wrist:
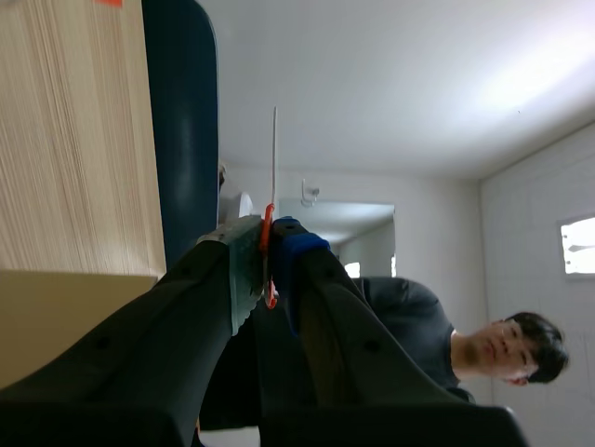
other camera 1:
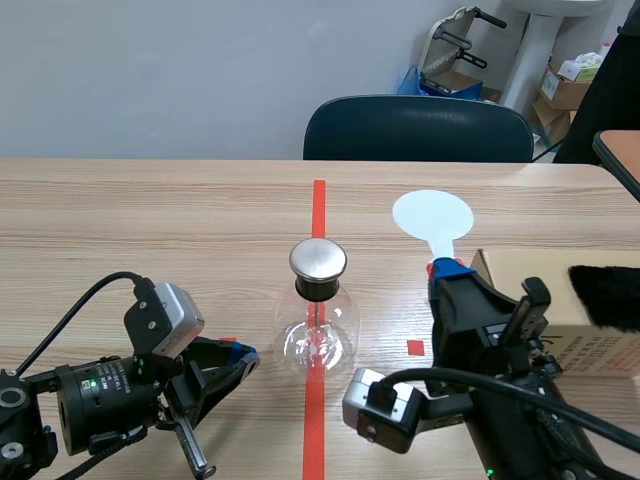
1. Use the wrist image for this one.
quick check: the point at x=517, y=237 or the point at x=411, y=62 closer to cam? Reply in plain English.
The point at x=411, y=62 is nearer the lens.
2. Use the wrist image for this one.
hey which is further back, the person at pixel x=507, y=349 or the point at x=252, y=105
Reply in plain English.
The point at x=252, y=105 is the farther one.
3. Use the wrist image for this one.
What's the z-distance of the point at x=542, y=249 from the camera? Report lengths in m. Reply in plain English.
Somewhere near 2.27 m.
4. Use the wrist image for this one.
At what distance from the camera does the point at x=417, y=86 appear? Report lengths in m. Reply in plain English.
Looks like 1.76 m.
